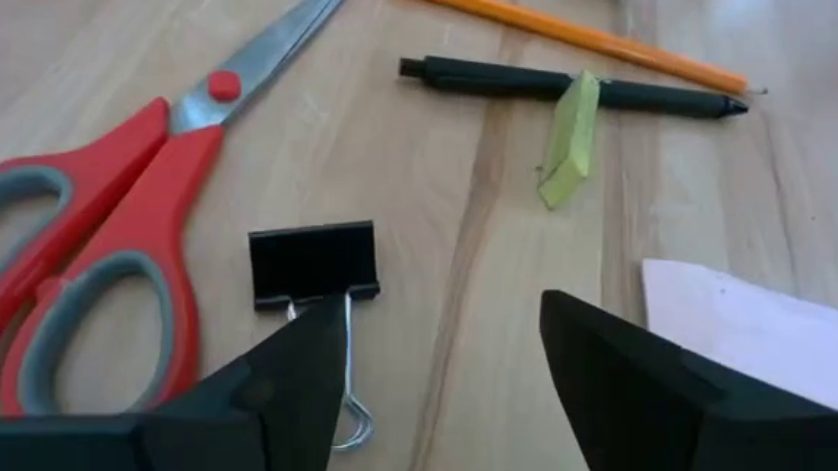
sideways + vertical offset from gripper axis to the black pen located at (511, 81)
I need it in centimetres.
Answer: Move the gripper 3.2 cm right and 4.5 cm up.
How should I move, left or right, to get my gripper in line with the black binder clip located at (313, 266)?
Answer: Left, judging by the image.
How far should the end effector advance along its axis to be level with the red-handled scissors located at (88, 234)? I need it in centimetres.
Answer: The red-handled scissors located at (88, 234): 1.8 cm.
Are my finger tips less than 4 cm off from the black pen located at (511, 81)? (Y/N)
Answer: N
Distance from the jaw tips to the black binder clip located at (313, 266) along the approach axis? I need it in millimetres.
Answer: 19 mm.
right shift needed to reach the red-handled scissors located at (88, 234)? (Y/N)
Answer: N
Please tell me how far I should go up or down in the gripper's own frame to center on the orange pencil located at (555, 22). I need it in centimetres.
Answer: You'd move 6.8 cm up.
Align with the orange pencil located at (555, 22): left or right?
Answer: Hmm, right.
